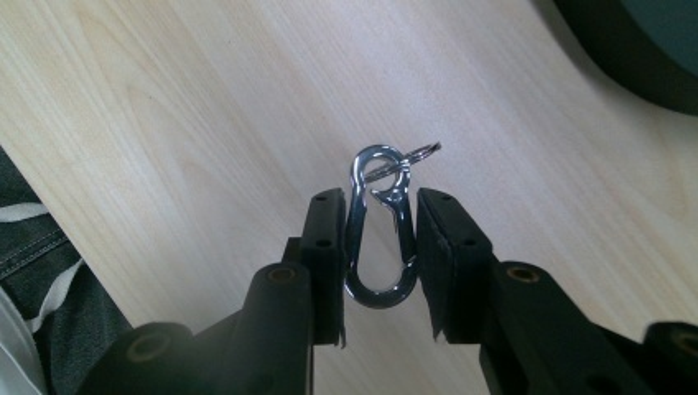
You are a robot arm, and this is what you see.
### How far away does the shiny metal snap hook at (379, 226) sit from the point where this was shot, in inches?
roughly 6.4 inches

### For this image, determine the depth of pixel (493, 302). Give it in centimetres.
roughly 7.2 centimetres

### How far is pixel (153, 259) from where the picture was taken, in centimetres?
roughly 17.1 centimetres

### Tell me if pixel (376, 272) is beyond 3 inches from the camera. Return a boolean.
true

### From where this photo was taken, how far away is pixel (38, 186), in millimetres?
roughly 171 millimetres

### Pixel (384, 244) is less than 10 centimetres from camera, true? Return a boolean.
false

